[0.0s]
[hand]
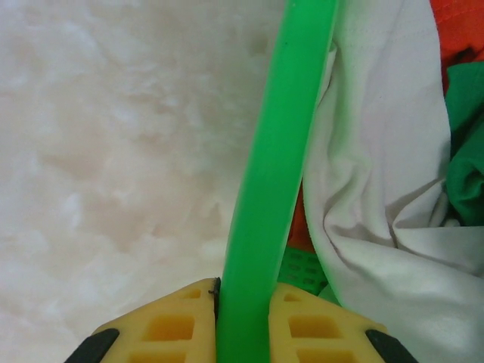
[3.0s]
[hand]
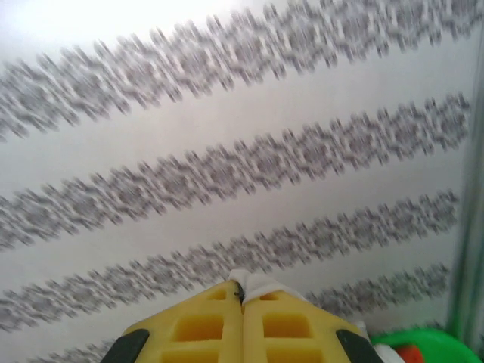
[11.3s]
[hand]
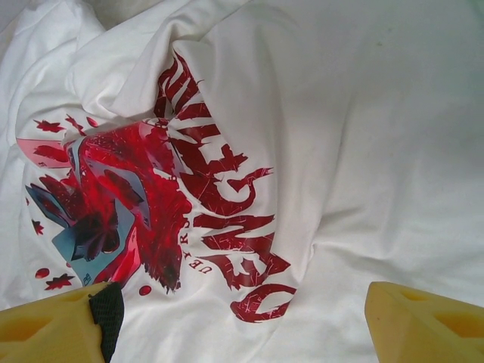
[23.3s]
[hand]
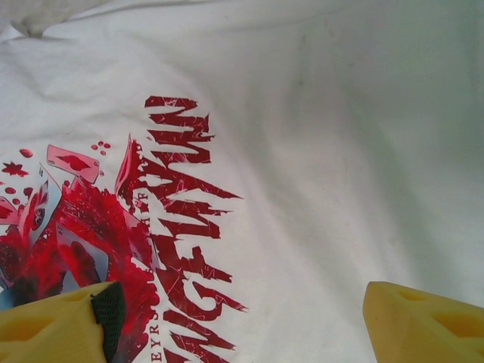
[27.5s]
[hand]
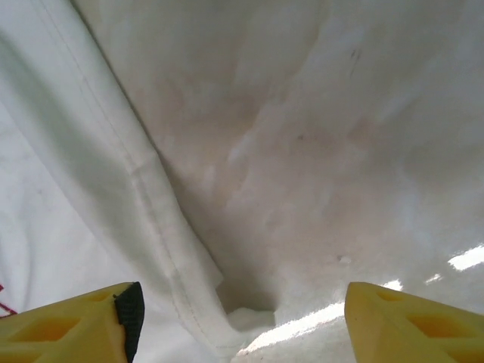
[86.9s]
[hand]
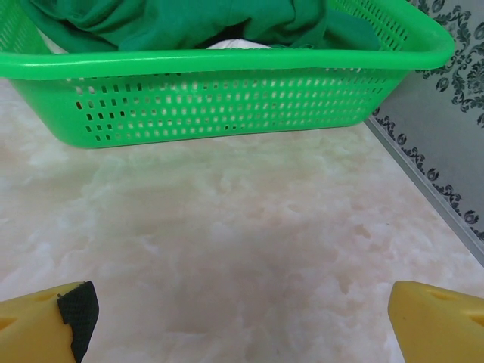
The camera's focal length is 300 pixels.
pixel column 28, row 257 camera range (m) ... 0.183
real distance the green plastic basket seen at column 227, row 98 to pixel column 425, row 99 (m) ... 0.243
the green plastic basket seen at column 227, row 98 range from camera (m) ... 0.222
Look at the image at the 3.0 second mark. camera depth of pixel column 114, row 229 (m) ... 0.390
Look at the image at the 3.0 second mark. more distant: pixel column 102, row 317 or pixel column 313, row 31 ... pixel column 102, row 317
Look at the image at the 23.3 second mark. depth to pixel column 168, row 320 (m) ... 0.207
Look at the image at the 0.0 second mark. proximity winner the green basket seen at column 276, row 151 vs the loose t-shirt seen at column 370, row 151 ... green basket
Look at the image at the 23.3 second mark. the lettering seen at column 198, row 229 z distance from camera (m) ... 0.205
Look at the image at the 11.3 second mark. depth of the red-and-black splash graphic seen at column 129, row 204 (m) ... 0.236
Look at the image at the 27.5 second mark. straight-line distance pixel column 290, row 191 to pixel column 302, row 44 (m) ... 0.064
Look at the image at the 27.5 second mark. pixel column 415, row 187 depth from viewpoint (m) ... 0.123
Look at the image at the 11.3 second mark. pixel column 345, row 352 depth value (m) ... 0.170
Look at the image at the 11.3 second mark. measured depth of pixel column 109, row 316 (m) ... 0.086
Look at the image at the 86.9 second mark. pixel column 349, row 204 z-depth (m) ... 0.246
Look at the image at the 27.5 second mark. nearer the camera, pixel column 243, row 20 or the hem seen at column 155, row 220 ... pixel column 243, row 20
